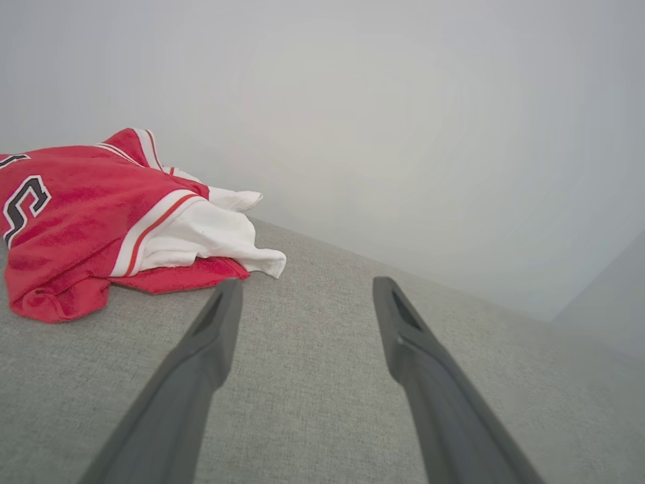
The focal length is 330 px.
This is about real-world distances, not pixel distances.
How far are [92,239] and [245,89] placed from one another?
0.357 metres

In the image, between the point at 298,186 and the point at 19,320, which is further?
the point at 298,186

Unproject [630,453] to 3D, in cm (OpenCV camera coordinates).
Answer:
(29.4, 20.2, 31.3)

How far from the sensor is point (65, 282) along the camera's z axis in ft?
0.710

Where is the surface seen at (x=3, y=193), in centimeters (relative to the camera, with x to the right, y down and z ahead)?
(-22.9, -3.5, 22.1)

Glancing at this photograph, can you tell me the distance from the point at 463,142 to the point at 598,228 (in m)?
0.346

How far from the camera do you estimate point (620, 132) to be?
546 millimetres

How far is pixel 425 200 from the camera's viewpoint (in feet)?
1.954

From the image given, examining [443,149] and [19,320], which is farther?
[443,149]

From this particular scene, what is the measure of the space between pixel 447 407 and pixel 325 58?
0.503 meters

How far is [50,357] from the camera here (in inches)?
7.56

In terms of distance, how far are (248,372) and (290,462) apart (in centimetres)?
6.2

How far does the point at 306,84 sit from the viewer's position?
0.490 m

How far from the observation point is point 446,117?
0.522 meters

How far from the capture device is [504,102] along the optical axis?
514 mm

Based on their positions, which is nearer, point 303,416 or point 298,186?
point 303,416

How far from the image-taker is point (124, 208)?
0.231 meters
